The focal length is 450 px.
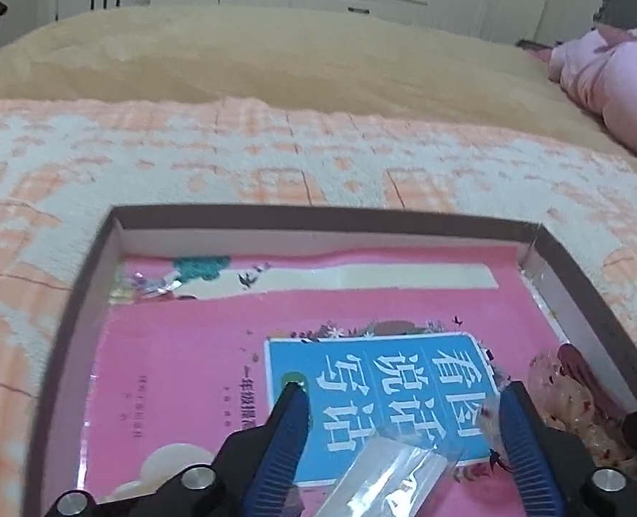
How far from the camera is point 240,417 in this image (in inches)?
7.71

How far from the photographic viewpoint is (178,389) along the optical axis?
204 mm

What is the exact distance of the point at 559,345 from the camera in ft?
0.836

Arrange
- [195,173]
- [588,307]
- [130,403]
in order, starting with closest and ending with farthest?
[130,403], [588,307], [195,173]

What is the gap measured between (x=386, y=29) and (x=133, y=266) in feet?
4.087

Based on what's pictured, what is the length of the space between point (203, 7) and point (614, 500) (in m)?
1.505

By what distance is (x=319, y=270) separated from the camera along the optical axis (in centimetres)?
28.3

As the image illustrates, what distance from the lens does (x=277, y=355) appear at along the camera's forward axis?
22.6 cm

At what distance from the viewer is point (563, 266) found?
27.7 centimetres

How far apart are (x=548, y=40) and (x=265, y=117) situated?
262.8 cm

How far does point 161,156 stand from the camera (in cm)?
37.8

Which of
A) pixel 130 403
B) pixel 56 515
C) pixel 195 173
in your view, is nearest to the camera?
pixel 56 515

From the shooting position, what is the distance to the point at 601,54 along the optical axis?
0.797 meters

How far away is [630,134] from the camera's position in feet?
2.241

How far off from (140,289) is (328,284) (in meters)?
0.116

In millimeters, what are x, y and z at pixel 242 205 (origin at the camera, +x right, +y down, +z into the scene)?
(-47, -33, 268)

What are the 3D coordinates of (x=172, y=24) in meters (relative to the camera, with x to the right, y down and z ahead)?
(-0.390, -0.585, 0.971)

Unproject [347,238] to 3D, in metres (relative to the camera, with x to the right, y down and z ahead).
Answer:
(0.019, -0.013, 0.289)

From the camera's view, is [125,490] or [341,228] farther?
[341,228]

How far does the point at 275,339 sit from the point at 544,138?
561 mm

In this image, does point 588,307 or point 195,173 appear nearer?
point 588,307

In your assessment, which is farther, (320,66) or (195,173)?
(320,66)

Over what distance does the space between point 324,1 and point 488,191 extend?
2.287m
